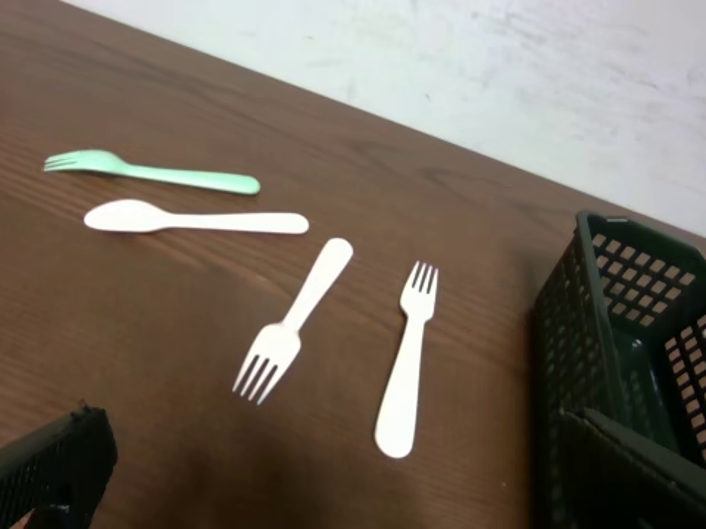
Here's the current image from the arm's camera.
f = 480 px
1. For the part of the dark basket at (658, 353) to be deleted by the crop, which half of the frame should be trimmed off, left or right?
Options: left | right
right
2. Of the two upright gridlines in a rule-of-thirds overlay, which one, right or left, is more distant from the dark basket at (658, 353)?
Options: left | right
left
